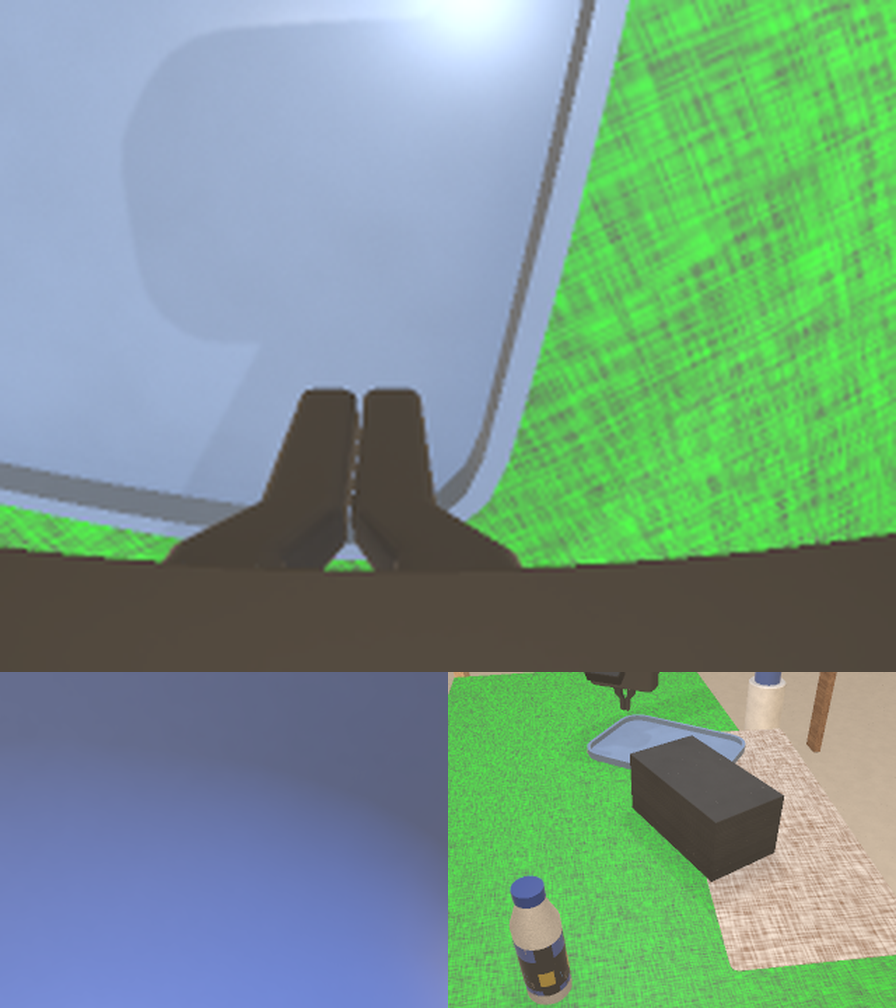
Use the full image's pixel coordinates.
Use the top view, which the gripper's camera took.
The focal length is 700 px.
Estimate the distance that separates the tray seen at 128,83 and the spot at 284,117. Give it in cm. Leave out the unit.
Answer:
3.3
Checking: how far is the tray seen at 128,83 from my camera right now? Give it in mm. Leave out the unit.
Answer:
126
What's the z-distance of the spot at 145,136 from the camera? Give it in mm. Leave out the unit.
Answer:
131
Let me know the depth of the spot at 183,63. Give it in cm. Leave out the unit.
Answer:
12.5
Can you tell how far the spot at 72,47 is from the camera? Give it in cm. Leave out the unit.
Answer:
12.1
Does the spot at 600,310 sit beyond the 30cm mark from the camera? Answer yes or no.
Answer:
No.
